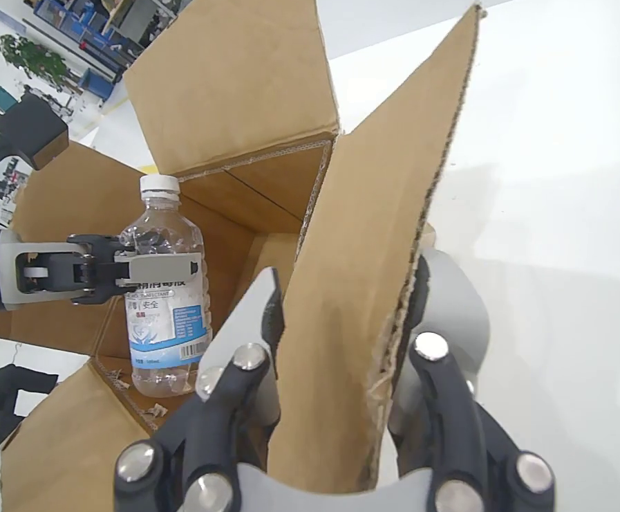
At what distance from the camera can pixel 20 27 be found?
461.3 centimetres

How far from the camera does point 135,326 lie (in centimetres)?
27.6

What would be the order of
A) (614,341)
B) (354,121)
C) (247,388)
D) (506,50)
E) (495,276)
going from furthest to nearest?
(354,121) → (506,50) → (495,276) → (614,341) → (247,388)

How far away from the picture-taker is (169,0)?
15.153ft

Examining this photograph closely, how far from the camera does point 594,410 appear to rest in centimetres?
18.7

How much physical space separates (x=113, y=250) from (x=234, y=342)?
7.71 inches

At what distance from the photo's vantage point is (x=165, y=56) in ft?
0.87

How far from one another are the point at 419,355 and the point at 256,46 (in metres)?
0.21

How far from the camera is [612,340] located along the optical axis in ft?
0.63

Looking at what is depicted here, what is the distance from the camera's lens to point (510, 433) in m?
0.22

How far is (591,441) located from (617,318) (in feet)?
0.28

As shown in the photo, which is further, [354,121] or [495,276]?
[354,121]

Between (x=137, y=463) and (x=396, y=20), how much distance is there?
80.07 inches

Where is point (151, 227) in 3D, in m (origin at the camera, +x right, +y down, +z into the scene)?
(-0.132, -0.024, 0.288)

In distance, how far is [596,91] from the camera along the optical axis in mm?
252

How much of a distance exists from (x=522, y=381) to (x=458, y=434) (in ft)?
0.70

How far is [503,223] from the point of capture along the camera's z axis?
0.892 ft

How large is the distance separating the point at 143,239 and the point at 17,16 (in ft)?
21.76

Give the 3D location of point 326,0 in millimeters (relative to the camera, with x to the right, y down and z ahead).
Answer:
(102, -1687, 2179)

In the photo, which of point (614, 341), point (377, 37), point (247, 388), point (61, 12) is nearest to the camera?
point (247, 388)

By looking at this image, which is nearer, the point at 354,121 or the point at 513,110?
the point at 513,110

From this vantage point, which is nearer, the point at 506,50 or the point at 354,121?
the point at 506,50

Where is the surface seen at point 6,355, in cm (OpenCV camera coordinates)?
(-294.8, 96.1, 325.6)
